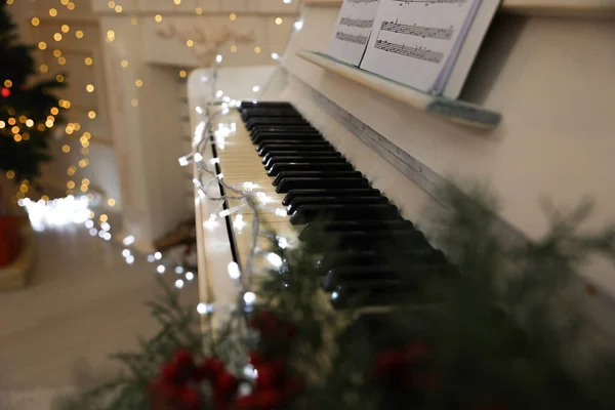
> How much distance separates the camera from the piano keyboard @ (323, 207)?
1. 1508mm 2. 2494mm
1
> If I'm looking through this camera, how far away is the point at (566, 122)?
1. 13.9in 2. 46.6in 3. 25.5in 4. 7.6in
2
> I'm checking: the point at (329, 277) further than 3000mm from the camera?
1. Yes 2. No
2
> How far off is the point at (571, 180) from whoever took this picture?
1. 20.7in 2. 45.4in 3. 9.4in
2
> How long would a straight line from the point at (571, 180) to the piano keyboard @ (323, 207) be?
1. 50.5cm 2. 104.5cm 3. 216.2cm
1
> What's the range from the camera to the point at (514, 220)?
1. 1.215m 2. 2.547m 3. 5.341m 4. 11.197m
1
